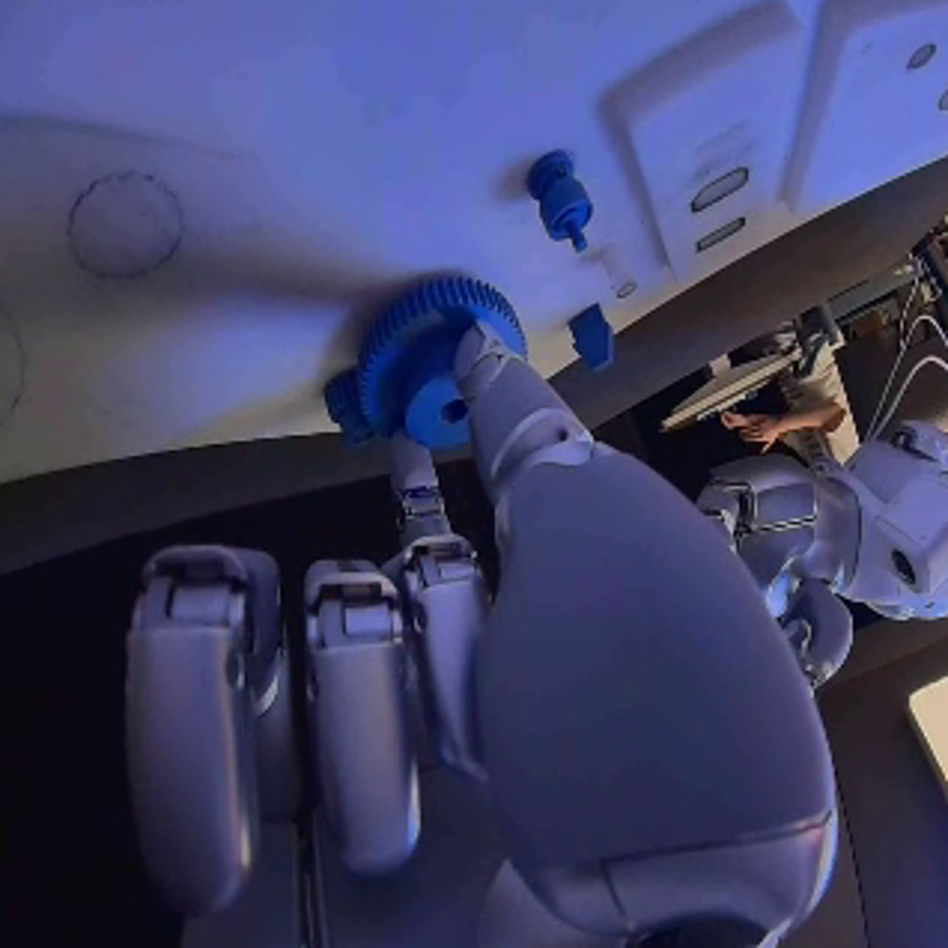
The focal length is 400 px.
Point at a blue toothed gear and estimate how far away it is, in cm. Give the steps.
Location: (406, 359)
Endpoints: (384, 435), (485, 283)
Span in pixels = √((485 - 384)² + (435 - 283)²) = 182 px
True span ≈ 5.8 cm
Depth = focal length × true span / span in pixels = 400 × 5.8 / 182 = 12.7 cm
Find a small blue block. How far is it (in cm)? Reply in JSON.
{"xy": [594, 341], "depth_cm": 19.6}
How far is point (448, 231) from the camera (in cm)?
10.1
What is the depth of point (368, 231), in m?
0.09
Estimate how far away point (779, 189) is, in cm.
13.0
